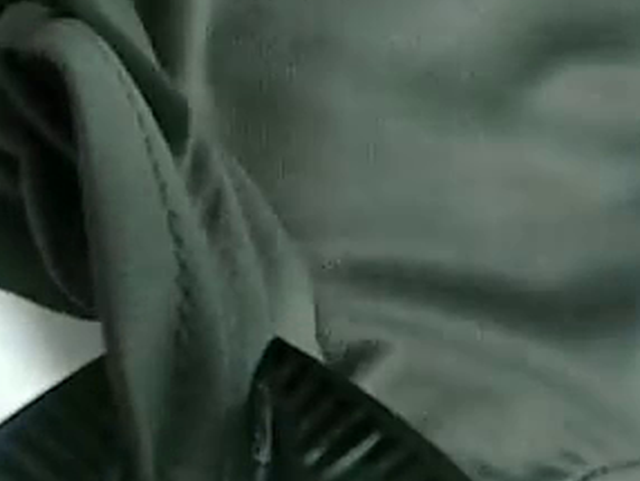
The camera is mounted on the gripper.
the surface at <576, 455> to the surface at <587, 376> straight line:
1.9 cm
range to the surface at <571, 435>:
22.2 cm
which farther the surface at <636, 435> or the surface at <428, 242>:
the surface at <636, 435>
the surface at <587, 376> depth:
21.7 cm
camera depth of the surface at <502, 12>:
18.5 cm
camera-to-surface at <524, 338> distance:
21.0 cm
